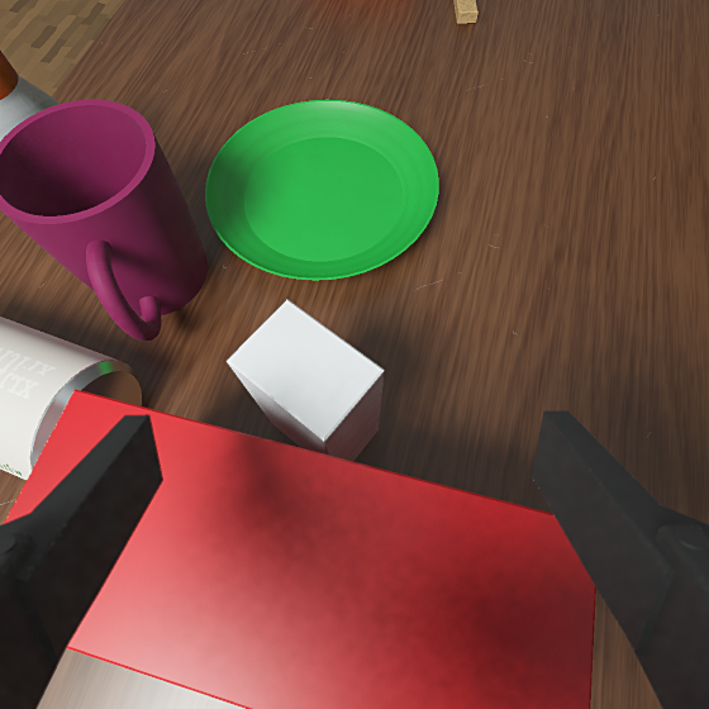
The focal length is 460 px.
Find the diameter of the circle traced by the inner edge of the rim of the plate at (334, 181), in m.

0.151

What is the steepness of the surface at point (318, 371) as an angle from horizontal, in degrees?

0

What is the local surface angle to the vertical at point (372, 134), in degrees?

62

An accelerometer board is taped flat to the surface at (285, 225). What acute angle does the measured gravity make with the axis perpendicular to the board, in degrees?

0

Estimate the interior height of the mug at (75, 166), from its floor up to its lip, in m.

0.090

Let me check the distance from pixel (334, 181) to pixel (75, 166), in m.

0.155

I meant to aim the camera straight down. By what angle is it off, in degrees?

23

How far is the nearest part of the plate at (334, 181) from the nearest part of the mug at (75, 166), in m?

0.010

